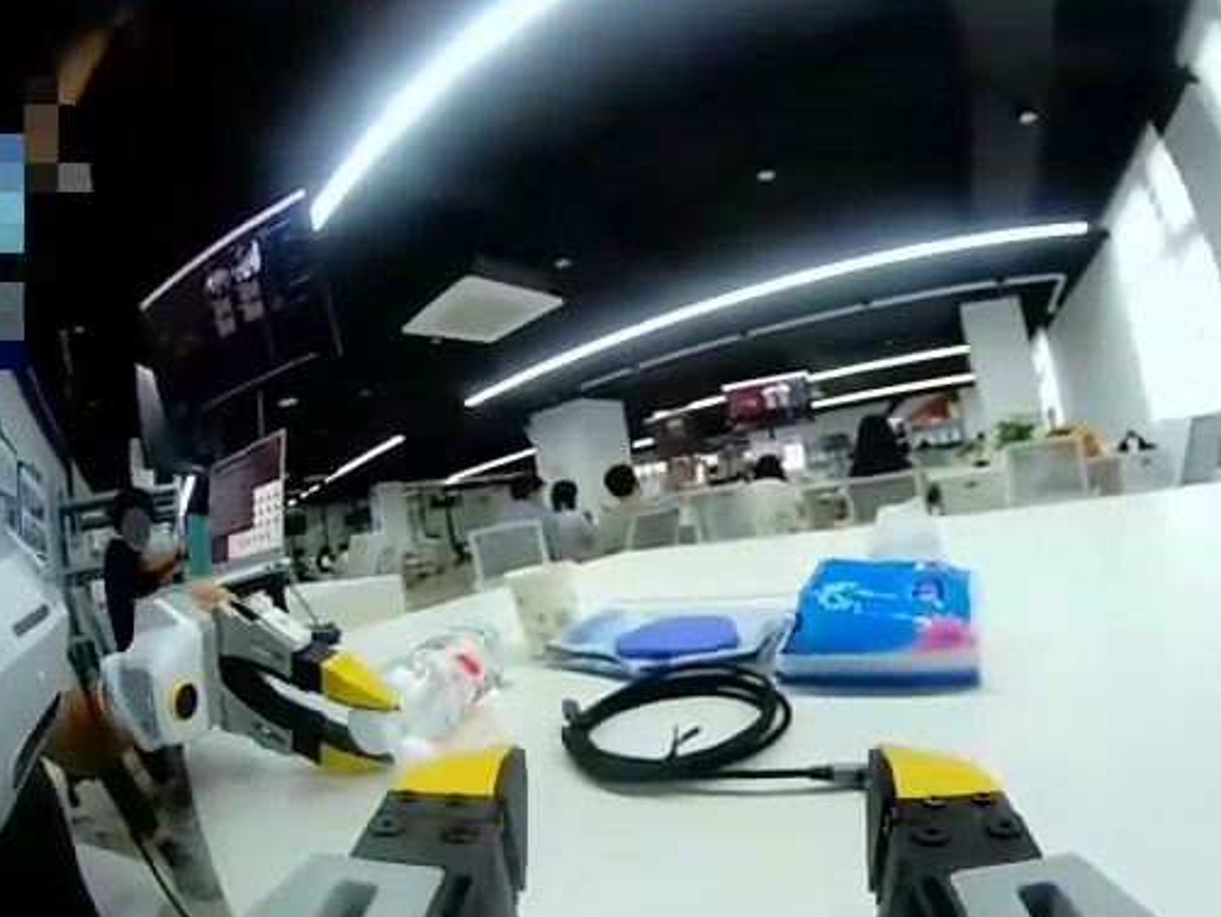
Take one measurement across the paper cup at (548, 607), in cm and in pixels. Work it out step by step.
Physical size ≈ 6.0 cm
Edge pixels: (519, 617), (575, 599)
Size in pixels = sqrt((575 - 519)^2 + (617 - 599)^2) = 59 px
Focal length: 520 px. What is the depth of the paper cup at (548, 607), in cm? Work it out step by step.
Distance from the camera = focal length * physical size / size in pixels = 520 * 6.0 / 59 = 52.9 cm
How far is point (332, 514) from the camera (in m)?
4.718
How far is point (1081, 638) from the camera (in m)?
0.276
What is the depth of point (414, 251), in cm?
274.0
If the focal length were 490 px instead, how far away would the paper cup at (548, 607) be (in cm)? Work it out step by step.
Distance from the camera = focal length * physical size / size in pixels = 490 * 6.0 / 59 = 49.8 cm
